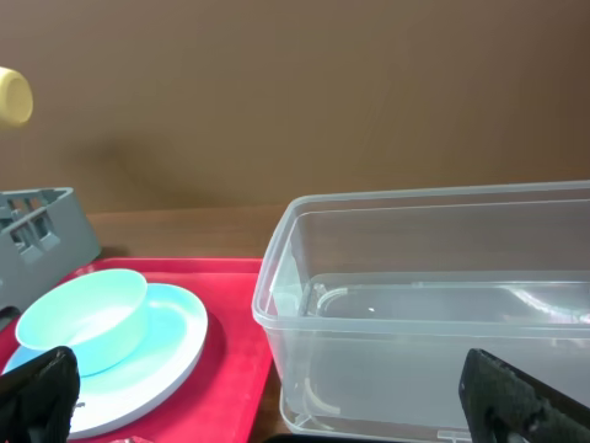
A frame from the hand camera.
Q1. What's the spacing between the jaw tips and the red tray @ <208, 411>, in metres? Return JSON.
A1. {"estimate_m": 0.239}

